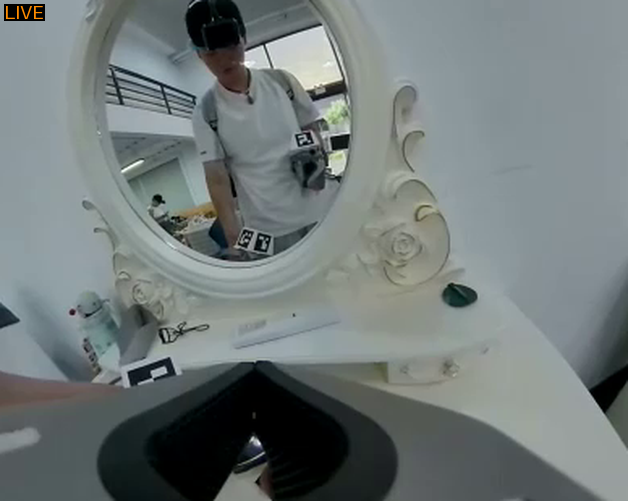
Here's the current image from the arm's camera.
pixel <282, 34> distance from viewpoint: 341.9 centimeters
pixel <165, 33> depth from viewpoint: 285.6 centimeters
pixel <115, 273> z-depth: 42.0 centimeters
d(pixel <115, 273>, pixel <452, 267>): 65.9 centimeters
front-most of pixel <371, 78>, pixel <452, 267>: pixel <371, 78>
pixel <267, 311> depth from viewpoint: 43.8 centimeters
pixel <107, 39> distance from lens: 25.5 centimeters
